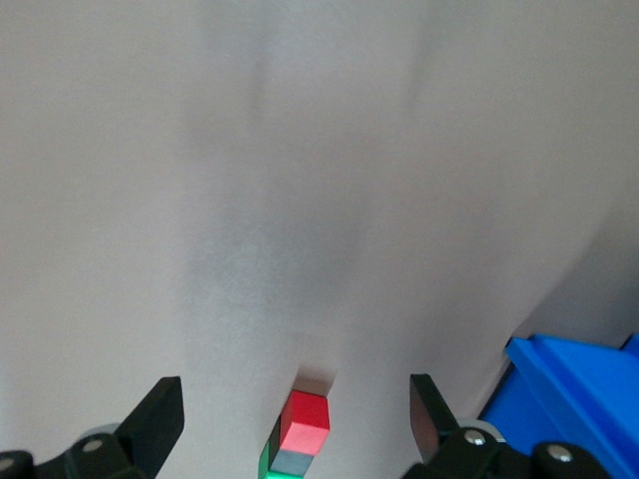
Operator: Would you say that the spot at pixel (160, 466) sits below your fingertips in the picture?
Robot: yes
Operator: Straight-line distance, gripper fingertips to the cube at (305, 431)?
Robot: 18.8cm
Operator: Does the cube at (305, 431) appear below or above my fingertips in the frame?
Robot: below
